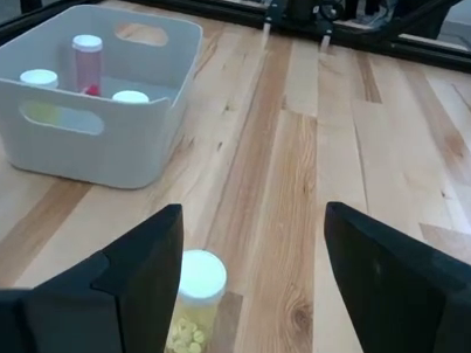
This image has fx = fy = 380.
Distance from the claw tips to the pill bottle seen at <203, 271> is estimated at 3.3 inches.
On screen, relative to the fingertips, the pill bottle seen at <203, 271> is lower.
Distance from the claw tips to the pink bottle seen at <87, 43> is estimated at 12.5 inches.
